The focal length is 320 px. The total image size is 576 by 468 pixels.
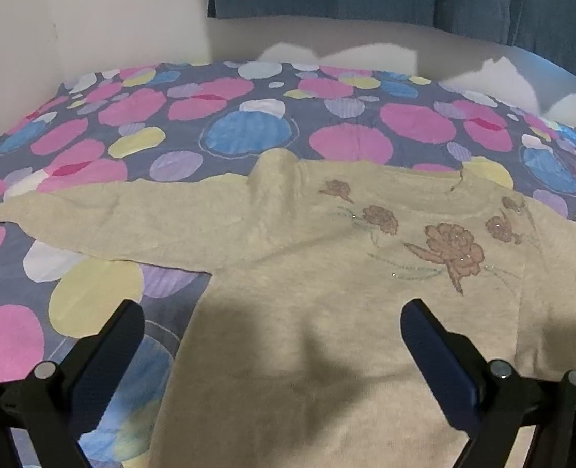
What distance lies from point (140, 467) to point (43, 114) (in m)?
0.86

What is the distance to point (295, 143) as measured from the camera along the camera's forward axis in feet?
1.49

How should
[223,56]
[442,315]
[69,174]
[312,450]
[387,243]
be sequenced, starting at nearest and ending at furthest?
[312,450], [442,315], [387,243], [69,174], [223,56]

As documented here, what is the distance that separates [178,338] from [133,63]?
2.960ft

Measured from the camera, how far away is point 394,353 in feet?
0.72

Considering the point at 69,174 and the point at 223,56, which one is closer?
the point at 69,174

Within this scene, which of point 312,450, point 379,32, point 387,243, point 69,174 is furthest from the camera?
point 379,32

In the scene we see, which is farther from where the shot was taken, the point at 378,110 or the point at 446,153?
the point at 378,110

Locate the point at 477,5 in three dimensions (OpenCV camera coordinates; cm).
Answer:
(43.0, -48.7, 45.9)

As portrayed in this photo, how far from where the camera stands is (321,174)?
396 mm

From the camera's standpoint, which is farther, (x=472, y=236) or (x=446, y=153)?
(x=446, y=153)

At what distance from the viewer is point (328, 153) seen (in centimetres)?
43.8

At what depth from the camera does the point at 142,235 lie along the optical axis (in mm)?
310

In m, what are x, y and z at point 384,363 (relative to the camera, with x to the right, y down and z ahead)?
(0.072, 0.097, 0.213)

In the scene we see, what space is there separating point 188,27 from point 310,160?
61.8cm

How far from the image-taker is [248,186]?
380 millimetres

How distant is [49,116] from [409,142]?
2.693 feet

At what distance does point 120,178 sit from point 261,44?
1.848 ft

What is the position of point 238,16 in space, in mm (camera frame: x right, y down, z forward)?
(-102, -464, 552)

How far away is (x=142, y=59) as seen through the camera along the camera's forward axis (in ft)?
2.52

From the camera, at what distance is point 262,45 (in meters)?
0.72

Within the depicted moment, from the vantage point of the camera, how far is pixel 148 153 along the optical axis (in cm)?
43.6

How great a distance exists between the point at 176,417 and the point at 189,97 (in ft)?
1.93
